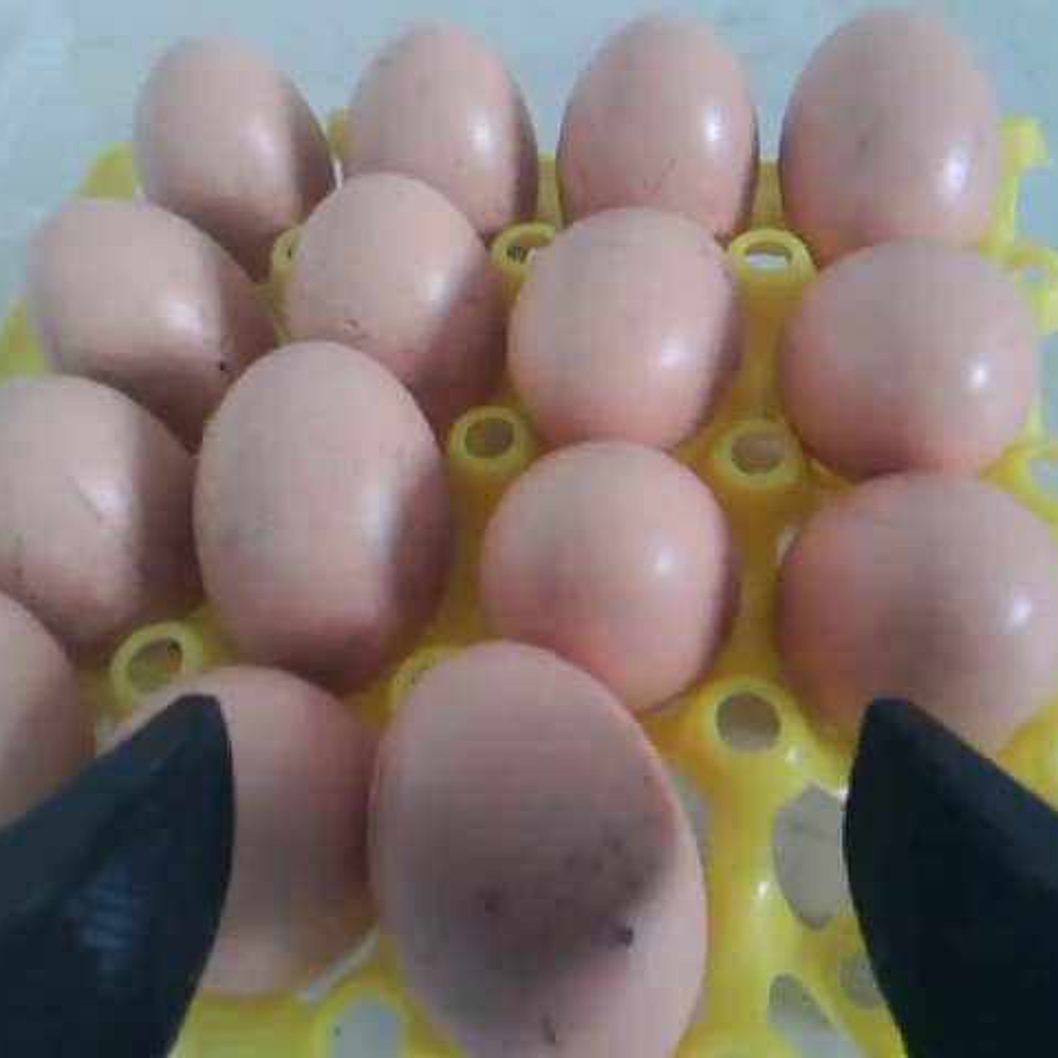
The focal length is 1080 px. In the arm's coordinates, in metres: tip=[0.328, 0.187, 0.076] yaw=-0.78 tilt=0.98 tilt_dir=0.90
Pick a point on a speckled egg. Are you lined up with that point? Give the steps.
Speckled egg: at (532, 847)
Where the gripper would land if lowered vertically: (564, 816)
Gap right in the picture ≈ -0.005 m
Gap up in the picture ≈ -0.004 m
Picture right, in the arm's axes = (cos(yaw), sin(yaw)) = (cos(-0.78), sin(-0.78)) = (0.711, -0.703)
Picture up, in the arm's axes = (-sin(yaw), cos(yaw)) = (0.703, 0.711)
Move = gap right · picture right + gap up · picture up = -0.005 · (0.711, -0.703) + (-0.004) · (0.703, 0.711) = (-0.006, 0.001) m
New position = tip + move = (0.328, 0.187) + (-0.006, 0.001) = (0.322, 0.188) m
Length of the move = √((-0.006)² + 0.001²) = 0.006 m
Lined up (within 0.02 m)? 0.006 < 0.02, so yes
